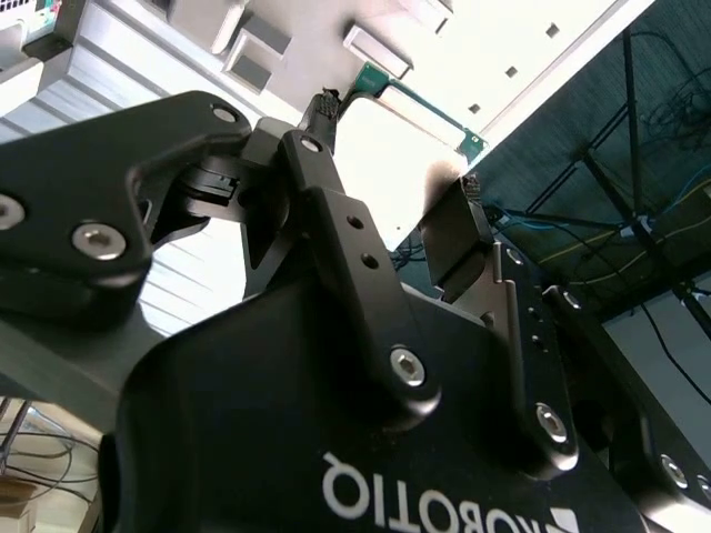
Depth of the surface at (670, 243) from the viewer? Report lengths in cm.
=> That's 148.5 cm.
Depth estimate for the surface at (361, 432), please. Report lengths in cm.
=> Roughly 6.6 cm from the viewpoint.
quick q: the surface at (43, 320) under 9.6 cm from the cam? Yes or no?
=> yes
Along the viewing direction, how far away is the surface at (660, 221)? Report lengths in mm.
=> 1420 mm from the camera.
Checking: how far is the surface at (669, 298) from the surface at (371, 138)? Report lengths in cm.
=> Approximately 147.5 cm.
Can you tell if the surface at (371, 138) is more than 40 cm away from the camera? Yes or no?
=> no
